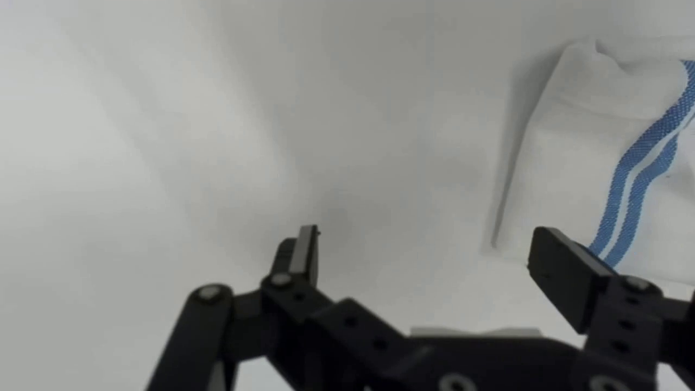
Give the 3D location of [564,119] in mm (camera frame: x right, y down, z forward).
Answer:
(140, -50, 259)

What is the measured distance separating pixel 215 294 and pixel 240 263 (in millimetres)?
227

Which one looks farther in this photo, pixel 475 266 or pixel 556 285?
pixel 475 266

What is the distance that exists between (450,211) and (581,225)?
0.321 ft

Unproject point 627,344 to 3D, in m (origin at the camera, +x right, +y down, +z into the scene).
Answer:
(0.061, 0.032, 0.088)

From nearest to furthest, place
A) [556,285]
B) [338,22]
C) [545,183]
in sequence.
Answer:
[556,285] < [338,22] < [545,183]

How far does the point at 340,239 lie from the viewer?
1.013 feet

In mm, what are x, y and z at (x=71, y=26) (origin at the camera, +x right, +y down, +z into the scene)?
(-168, -104, 242)

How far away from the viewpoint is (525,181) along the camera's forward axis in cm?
28.1

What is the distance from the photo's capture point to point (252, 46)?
0.245 meters

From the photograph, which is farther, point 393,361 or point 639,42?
point 639,42

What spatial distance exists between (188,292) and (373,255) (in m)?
0.161

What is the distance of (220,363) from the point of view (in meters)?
0.087

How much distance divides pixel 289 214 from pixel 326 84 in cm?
10.2

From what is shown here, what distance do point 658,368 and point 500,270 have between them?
246 millimetres

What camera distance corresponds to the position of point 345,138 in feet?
0.889

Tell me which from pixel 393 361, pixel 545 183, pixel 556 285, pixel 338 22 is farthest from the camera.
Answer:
pixel 545 183

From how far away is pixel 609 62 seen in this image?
241mm

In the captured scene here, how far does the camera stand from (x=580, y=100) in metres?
0.254

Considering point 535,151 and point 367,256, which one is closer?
point 535,151

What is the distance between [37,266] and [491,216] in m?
0.366

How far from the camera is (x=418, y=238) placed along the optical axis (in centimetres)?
30.8

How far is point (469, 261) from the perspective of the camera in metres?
0.317
